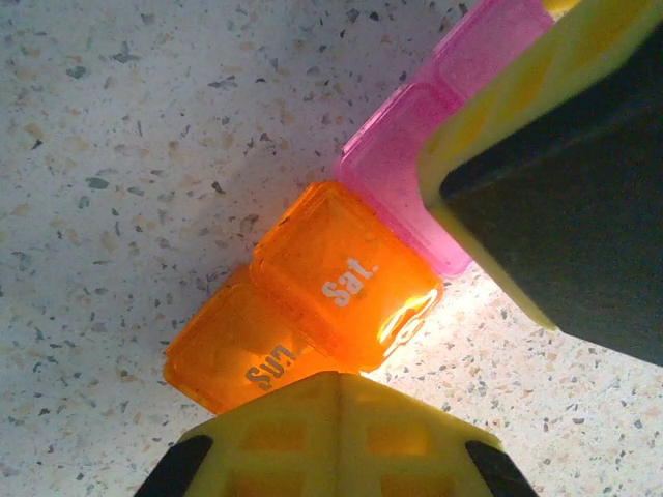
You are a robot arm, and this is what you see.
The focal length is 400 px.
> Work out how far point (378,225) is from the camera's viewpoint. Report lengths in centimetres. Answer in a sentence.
The range from the camera to point (378,225) is 9.0 centimeters.
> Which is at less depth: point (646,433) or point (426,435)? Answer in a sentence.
In the comparison between point (646,433) and point (426,435), the closer to the camera is point (426,435).
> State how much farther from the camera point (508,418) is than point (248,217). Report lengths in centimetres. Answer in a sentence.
The camera's distance to point (508,418) is greater than its distance to point (248,217) by 2.1 centimeters.
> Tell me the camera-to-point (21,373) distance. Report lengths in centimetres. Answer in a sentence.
The range from the camera to point (21,373) is 10.5 centimeters.
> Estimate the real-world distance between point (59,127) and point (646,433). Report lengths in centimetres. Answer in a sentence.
The distance separating point (59,127) and point (646,433) is roughly 20.0 centimeters.
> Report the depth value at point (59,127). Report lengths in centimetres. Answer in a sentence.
Point (59,127) has a depth from the camera of 9.7 centimeters.
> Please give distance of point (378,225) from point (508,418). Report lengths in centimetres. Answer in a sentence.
From point (378,225) to point (508,418) it is 8.4 centimeters.
